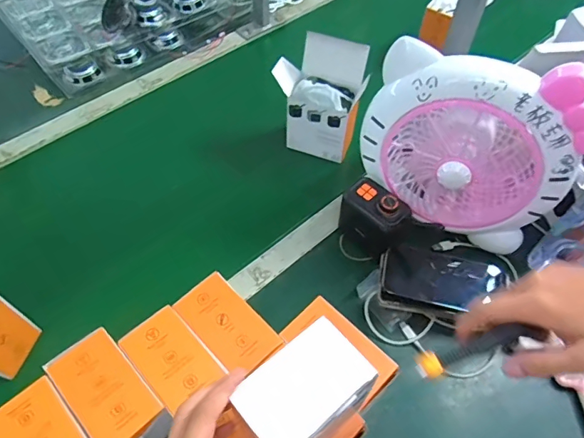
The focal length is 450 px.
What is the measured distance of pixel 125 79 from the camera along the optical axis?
2.749ft

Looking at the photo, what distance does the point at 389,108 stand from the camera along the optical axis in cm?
55.2

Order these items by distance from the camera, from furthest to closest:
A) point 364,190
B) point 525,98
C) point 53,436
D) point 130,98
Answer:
1. point 130,98
2. point 364,190
3. point 525,98
4. point 53,436

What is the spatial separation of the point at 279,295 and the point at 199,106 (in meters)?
0.511

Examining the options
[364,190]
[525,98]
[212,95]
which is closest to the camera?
[525,98]

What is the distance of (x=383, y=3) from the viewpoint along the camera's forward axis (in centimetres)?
113.9

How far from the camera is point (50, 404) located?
43.4 cm

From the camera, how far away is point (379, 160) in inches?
23.37

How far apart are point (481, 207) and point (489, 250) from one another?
7.7cm

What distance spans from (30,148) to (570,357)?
31.00 inches

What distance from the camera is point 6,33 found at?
0.900 metres

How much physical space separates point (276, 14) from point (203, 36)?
0.540 ft

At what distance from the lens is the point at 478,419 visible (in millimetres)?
523

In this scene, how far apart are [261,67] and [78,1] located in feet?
1.252

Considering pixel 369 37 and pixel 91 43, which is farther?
pixel 369 37

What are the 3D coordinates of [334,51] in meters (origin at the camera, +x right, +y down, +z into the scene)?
(0.062, -0.247, 0.664)

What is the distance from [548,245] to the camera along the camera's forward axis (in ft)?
1.952

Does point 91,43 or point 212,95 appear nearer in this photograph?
point 91,43

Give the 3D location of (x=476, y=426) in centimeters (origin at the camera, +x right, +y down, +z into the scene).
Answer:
(21.4, 23.9, 51.9)

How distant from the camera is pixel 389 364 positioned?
46.2 centimetres

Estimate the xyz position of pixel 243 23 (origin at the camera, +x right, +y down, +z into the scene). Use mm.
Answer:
(-101, -407, 940)

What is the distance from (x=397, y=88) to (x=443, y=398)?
373 mm
